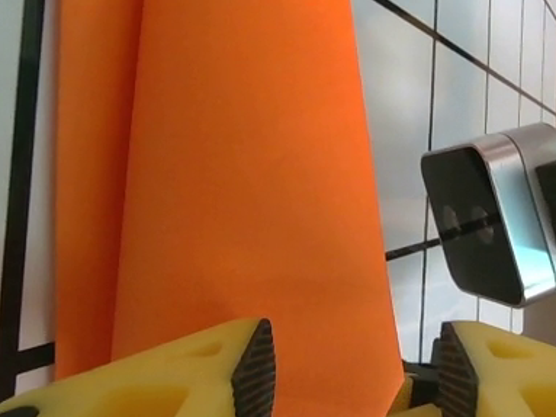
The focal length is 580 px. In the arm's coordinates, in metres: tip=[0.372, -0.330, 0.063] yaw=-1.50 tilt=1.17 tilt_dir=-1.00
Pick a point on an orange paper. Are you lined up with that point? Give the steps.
Orange paper: pixel (253, 220)
Spot straight below the gripper: (279, 332)
Offset right in the image: about 0.000 m
Offset up in the image: about 0.020 m
Image right, in the arm's axes = (cos(yaw), sin(yaw)) = (cos(-1.50), sin(-1.50)) = (0.071, -0.997)
Image up, in the arm's axes = (-sin(yaw), cos(yaw)) = (0.997, 0.071)
Move = offset right * image right + offset up * image up = 0.000 * (0.071, -0.997) + 0.020 * (0.997, 0.071) = (0.020, 0.001) m
Goal = tip + move = (0.372, -0.330) + (0.020, 0.001) = (0.392, -0.329) m
Distance to move = sqrt(0.020^2 + 0.001^2) = 0.02002 m
Lined up (within 0.02 m)? 0.02002 >= 0.02, so no
